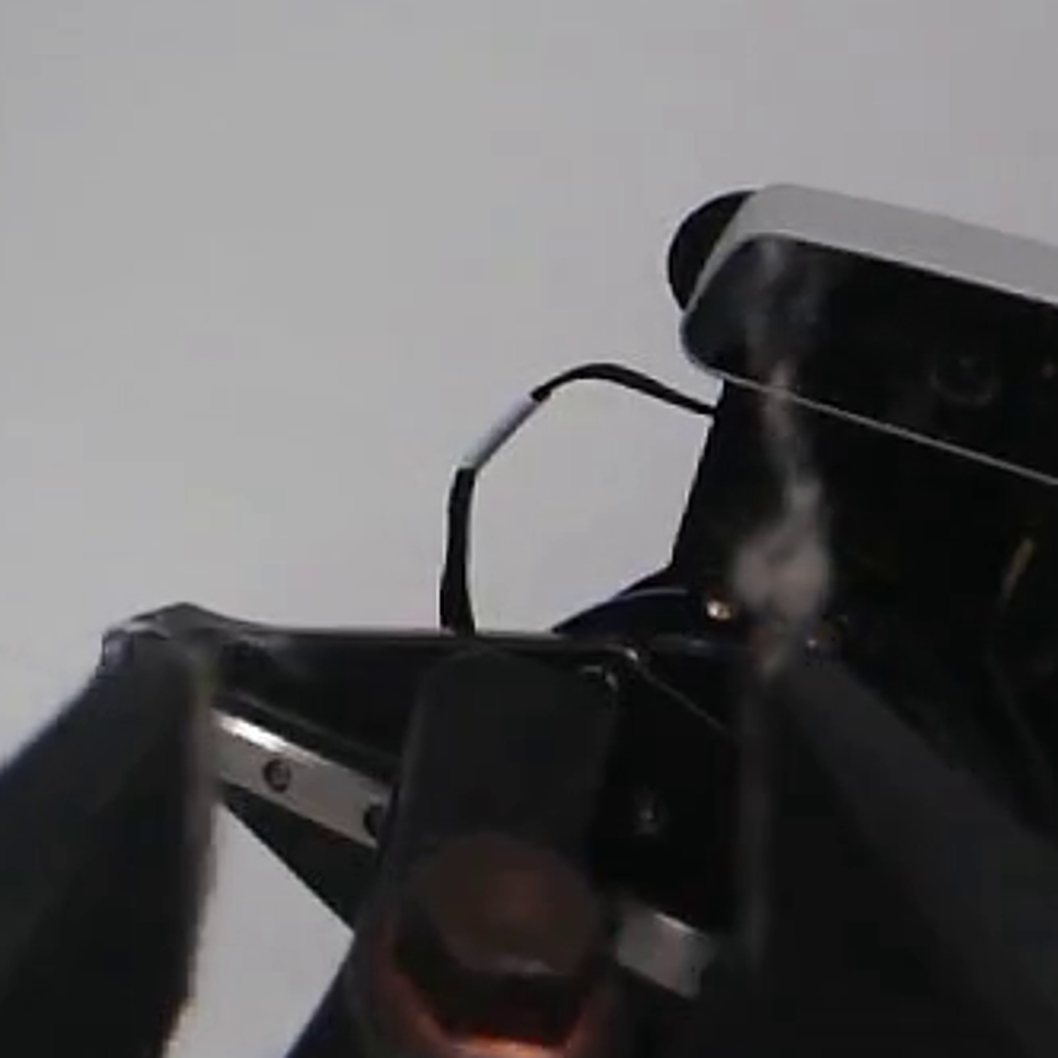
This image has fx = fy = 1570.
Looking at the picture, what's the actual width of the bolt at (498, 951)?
18 millimetres
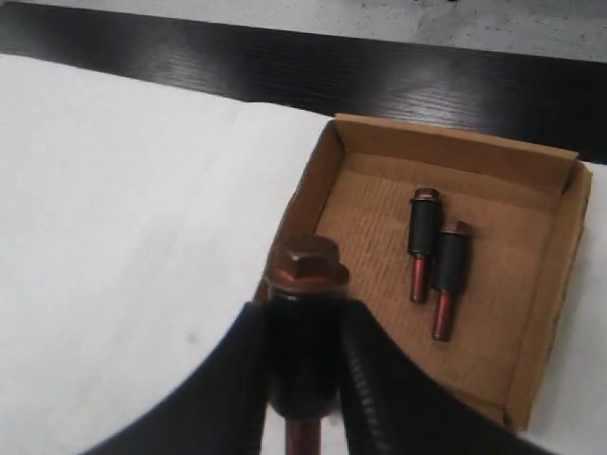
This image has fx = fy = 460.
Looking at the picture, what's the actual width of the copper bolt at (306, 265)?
16 millimetres
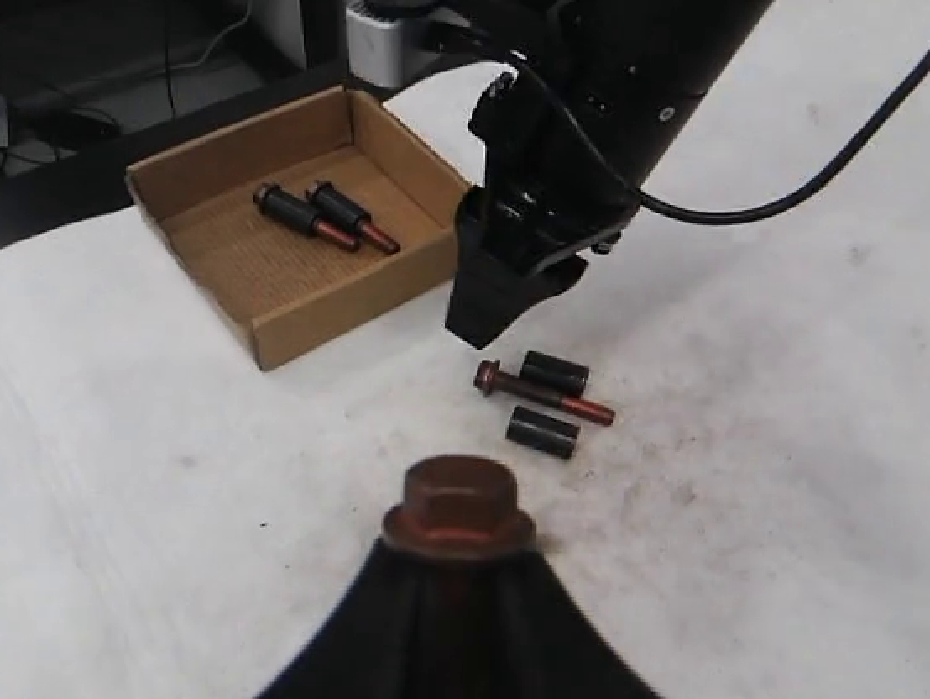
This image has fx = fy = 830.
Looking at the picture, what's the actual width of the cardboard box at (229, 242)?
163 millimetres
